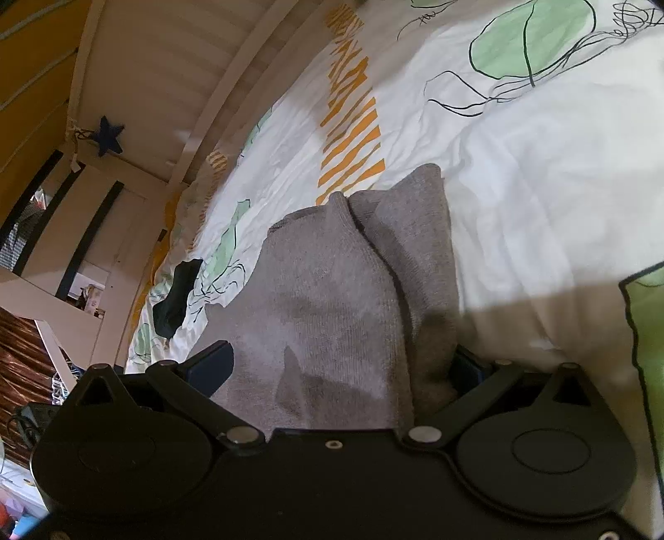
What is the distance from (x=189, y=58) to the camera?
0.96 metres

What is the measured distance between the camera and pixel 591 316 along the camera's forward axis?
0.07 m

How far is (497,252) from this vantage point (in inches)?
4.57

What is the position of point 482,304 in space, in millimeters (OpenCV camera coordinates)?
(58, 12, 113)

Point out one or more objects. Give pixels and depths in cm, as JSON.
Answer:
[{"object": "white duvet cover", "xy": [518, 187], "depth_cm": 11.5}]

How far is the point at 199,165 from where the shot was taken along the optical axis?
1.41m

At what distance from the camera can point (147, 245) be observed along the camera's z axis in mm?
1353

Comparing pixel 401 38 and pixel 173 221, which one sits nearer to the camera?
pixel 401 38

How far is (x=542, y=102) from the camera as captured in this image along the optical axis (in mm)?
108

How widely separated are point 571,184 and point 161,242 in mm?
1633

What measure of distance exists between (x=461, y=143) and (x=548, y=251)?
9.3cm

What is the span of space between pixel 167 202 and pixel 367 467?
1.78m

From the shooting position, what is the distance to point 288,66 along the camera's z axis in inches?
34.65

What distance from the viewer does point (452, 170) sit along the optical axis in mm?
158

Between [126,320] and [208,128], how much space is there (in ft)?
3.12

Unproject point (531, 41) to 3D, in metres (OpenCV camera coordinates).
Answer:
(0.128, -0.151, 0.127)

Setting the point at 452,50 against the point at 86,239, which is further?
the point at 86,239

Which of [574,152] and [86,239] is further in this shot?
[86,239]
